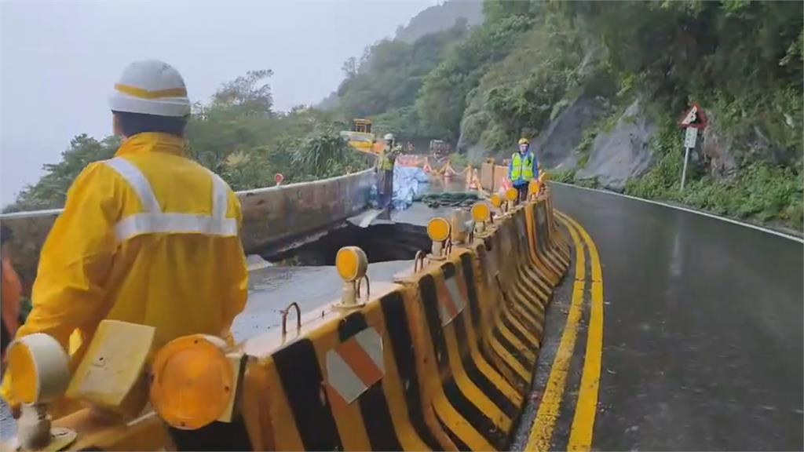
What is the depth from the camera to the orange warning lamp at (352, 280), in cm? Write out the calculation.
Opposite edges: (350, 245), (353, 307)
True size across the line of sight ≈ 26.7 cm
Size in pixels = sqrt((353 - 350)^2 + (307 - 245)^2) = 62 px
Focal length ≈ 780 px
Distance = focal length * true size / size in pixels = 780 * 26.7 / 62 = 335.9 cm
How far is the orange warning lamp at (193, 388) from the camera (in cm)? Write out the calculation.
Opposite edges: (193, 334), (193, 429)
True size across the line of sight ≈ 27.1 cm
Size in pixels = 429 - 334 = 95 px
Distance = focal length * true size / size in pixels = 780 * 27.1 / 95 = 222.5 cm
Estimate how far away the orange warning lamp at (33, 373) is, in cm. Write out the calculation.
Opposite edges: (37, 333), (37, 403)
True size across the line of sight ≈ 17.4 cm
Size in pixels = 403 - 333 = 70 px
Distance = focal length * true size / size in pixels = 780 * 17.4 / 70 = 193.9 cm
